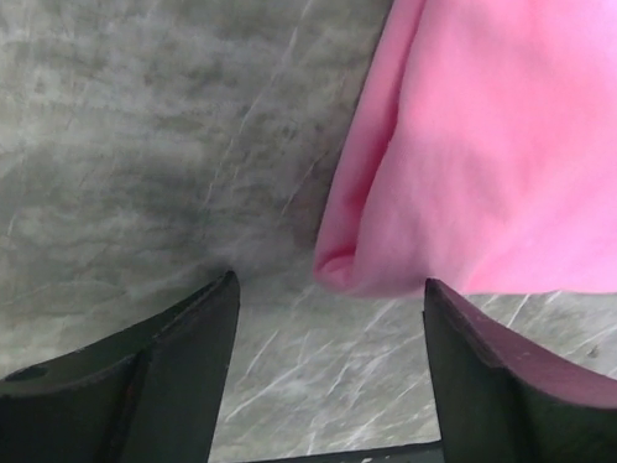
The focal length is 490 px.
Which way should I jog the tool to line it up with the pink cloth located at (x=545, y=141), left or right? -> right
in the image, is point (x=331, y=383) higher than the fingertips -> no
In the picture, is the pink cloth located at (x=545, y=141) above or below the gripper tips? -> above
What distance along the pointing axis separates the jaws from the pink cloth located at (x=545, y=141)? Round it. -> ~3 centimeters
